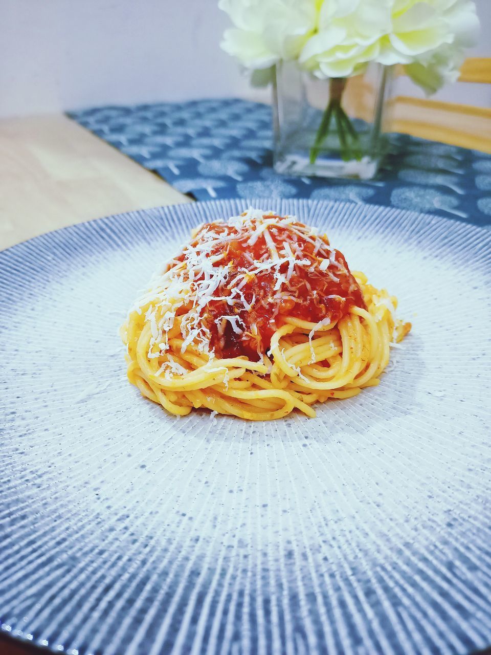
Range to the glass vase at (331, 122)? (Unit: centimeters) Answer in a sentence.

The camera is separated from the glass vase at (331, 122) by 54.9 cm.

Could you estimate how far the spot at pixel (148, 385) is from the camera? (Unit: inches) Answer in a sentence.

Looking through the camera, the spot at pixel (148, 385) is about 14.8 in away.

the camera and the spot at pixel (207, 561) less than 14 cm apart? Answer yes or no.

no

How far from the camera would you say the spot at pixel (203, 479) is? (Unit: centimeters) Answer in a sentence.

The depth of the spot at pixel (203, 479) is 32.1 cm.

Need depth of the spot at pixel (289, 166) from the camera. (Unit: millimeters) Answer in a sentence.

The spot at pixel (289, 166) lies at roughly 578 mm from the camera.

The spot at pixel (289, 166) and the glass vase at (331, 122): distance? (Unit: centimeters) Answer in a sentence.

The estimated distance from the glass vase at (331, 122) to the spot at pixel (289, 166) is 4.5 cm.

